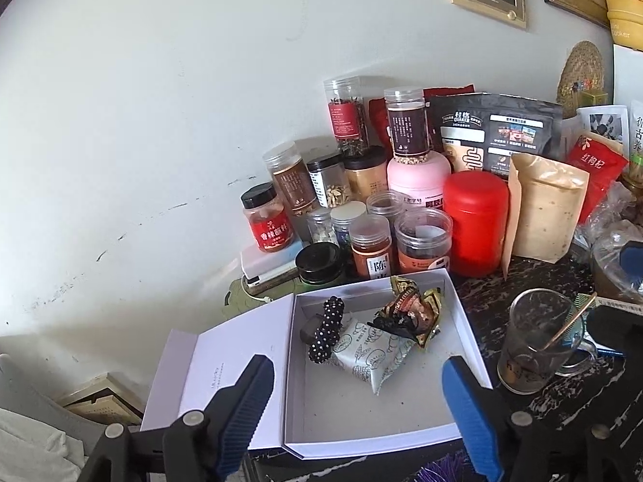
- To set a sponge in the opposite half of the image from the red canister at (476, 222), should the robot put it in the right or left half?
- left
- Does moving the red canister at (476, 222) a short way to the left in the image take it farther from the white patterned sachet at (373, 354)?
- no
- Suppose a fan blew on the kraft pouch at (542, 212) from the side that faces away from the centre of the picture. Which way would it get pushed, right or left?
- left
